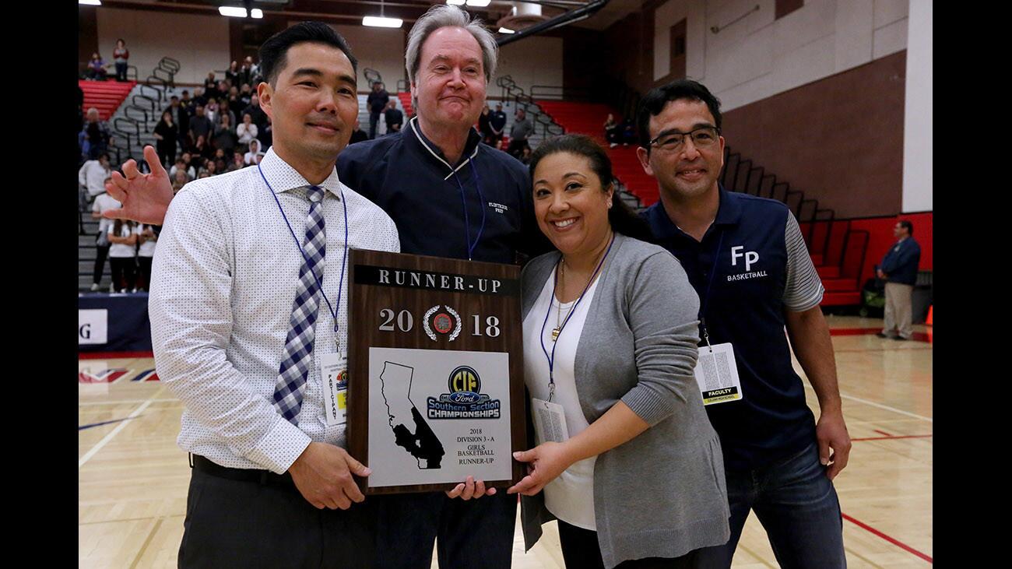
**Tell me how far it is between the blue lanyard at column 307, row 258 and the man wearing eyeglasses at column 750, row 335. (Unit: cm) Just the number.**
87.1

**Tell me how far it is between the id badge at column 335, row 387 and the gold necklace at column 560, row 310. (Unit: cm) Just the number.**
44.8

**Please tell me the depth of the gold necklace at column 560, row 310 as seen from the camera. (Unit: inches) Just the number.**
66.1

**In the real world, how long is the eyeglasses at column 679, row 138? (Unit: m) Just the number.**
0.149

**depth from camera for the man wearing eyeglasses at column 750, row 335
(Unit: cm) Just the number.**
175.3

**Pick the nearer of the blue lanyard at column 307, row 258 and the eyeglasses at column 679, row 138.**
blue lanyard

